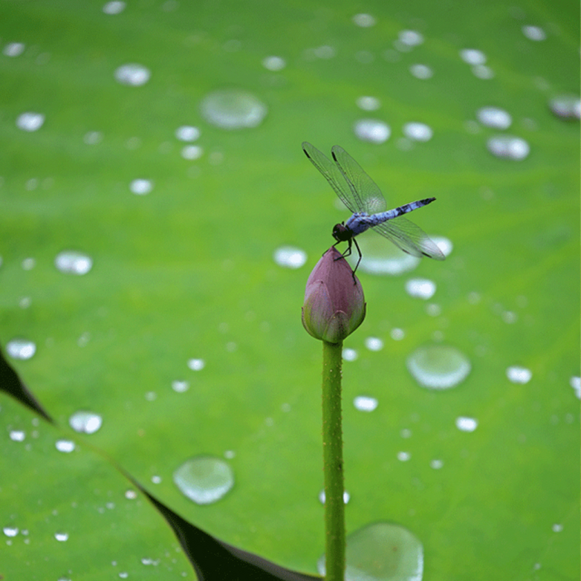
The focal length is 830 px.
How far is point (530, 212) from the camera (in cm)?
30.8
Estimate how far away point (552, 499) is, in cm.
25.5
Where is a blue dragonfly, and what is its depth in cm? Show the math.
Location: (369, 206)
Opposite edges: (302, 145), (443, 259)
Span in the image = √((443 − 302)² + (259 − 145)²) = 181 px
Physical span ≈ 5.1 cm
Depth = focal length × physical span ÷ span in the image = 830 × 5.1 ÷ 181 = 23.4 cm
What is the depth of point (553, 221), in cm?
30.4
